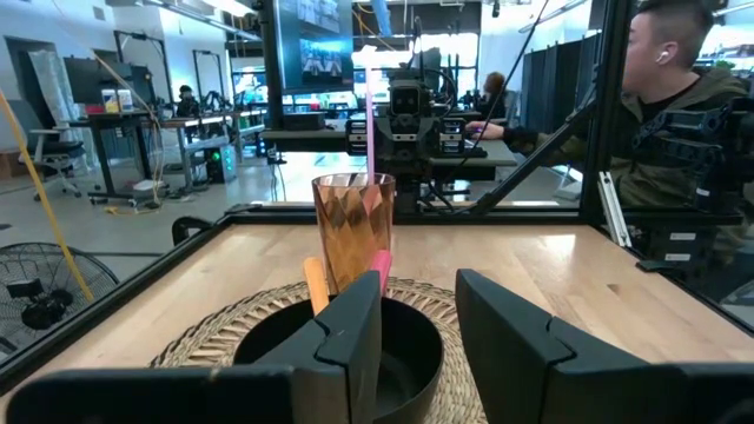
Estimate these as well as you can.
Fingers up or down in cam image for the placemat seen at (203, 348)	down
Fingers up or down in cam image for the bowl seen at (412, 340)	down
left/right shift for the placemat seen at (203, 348)	left 0.194 m
forward distance from the gripper tips along the tool axis to the bowl seen at (412, 340)	0.182 m
the placemat seen at (203, 348) approach depth from the jaw tips	0.225 m
